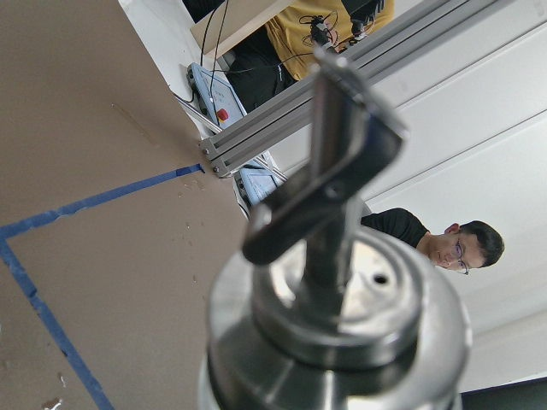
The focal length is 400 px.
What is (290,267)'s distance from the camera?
146 mm

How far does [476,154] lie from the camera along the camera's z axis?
233.2 centimetres

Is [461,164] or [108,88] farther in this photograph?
[461,164]

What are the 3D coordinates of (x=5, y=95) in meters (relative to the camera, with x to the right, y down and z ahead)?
(-0.240, -0.097, 0.352)

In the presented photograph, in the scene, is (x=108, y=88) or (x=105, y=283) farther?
(x=108, y=88)

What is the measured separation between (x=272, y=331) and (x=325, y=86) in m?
0.079

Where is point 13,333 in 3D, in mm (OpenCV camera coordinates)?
(-173, 86, 260)

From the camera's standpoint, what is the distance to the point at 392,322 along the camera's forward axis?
0.127m

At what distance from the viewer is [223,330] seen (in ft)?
0.454

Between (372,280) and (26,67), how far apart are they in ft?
1.338

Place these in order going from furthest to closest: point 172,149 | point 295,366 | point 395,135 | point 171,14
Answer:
point 171,14 > point 172,149 > point 295,366 > point 395,135

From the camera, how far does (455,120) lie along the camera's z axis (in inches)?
91.47

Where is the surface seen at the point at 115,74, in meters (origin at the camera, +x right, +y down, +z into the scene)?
(-0.212, -0.172, 0.527)

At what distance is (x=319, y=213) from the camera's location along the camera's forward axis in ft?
0.390

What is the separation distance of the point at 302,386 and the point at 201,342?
32.3cm

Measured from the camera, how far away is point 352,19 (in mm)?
1171

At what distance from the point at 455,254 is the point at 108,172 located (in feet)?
4.957

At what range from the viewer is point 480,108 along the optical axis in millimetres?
2276

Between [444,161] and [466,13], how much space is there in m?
2.045

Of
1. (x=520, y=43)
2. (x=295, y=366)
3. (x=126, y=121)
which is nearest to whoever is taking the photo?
(x=295, y=366)

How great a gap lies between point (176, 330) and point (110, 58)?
37.5cm

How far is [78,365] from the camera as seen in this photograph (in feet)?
0.945

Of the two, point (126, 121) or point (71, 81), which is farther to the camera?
point (126, 121)
